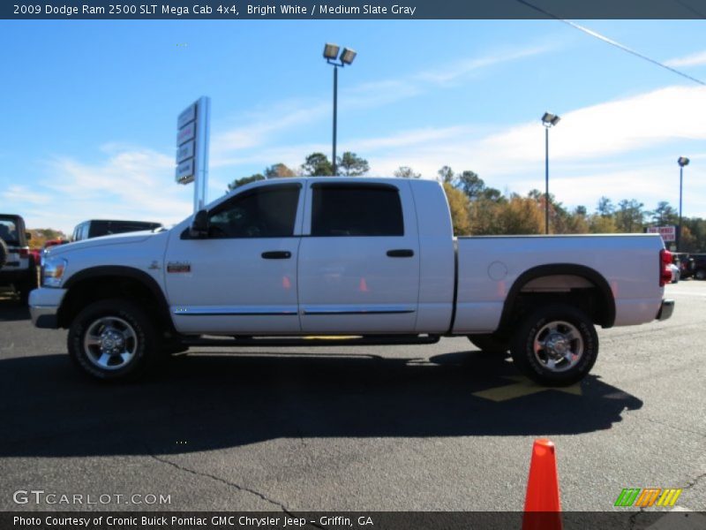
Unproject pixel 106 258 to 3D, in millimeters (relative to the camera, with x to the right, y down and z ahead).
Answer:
(-2438, -65, 5090)

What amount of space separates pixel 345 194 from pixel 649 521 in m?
3.67

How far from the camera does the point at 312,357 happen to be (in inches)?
259

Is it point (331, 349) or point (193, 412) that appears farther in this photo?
point (331, 349)

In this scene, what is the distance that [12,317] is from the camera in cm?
966

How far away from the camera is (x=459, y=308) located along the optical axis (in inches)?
199

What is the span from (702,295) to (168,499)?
61.1 ft

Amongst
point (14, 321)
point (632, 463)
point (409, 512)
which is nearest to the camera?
point (409, 512)

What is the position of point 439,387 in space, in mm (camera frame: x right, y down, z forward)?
(870, 1236, 5207)

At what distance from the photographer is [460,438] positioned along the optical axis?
3.80 metres

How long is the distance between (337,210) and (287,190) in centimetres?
56

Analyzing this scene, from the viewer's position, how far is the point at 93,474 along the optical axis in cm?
314

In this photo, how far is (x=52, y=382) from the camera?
5180mm

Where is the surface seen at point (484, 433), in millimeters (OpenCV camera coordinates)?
(999, 1281, 3924)

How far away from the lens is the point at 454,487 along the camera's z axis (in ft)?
10.0

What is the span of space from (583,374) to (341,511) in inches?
131

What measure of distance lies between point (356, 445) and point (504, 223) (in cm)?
5821

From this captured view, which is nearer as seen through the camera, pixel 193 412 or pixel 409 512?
pixel 409 512

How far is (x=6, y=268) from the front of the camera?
10531 mm

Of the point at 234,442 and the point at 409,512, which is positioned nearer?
the point at 409,512

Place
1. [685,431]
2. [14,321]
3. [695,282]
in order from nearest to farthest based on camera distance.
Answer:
[685,431]
[14,321]
[695,282]

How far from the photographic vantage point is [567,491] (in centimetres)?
302

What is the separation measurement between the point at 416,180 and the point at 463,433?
2595 millimetres
